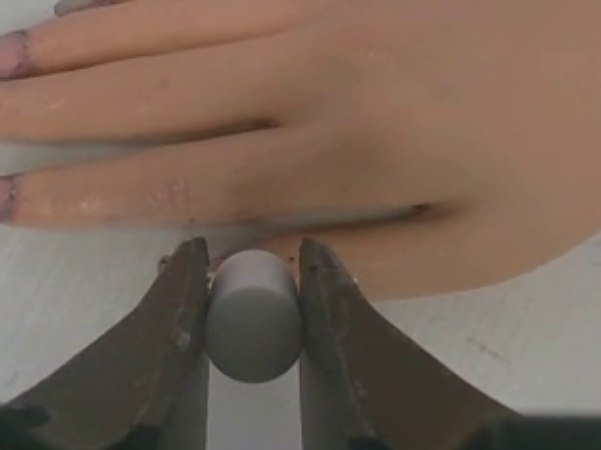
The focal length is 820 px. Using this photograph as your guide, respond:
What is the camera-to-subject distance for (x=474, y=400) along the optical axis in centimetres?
8.3

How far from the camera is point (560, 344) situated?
0.192 meters

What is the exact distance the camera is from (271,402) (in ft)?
0.612

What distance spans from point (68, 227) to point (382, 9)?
0.081m

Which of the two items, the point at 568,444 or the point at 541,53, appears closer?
the point at 568,444

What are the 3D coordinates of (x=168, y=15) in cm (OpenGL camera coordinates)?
(-2.9, 4.6, -17.8)

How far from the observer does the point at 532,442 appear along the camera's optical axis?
0.035 metres

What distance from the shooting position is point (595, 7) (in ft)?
0.543

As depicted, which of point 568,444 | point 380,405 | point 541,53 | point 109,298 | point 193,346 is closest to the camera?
point 568,444

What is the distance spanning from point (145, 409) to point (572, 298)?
0.138 meters

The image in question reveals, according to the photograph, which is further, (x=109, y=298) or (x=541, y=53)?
(x=109, y=298)

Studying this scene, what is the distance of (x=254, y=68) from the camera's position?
16.8 cm

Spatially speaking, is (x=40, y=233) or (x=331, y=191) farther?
(x=40, y=233)

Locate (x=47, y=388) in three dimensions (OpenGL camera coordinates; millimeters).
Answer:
(-26, -17, -85)

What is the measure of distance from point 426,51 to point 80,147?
8.1 cm

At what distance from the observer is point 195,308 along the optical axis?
0.111 m

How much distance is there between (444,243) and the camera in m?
0.172

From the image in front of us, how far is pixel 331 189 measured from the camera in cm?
16.7

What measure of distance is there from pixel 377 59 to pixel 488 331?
0.069 metres

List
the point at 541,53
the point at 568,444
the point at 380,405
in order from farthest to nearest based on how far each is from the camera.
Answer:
the point at 541,53 > the point at 380,405 > the point at 568,444

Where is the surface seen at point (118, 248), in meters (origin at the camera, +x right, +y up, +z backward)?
(-0.042, -0.005, -0.189)

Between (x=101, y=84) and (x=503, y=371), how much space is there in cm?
11.0

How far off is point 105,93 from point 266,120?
0.035 m
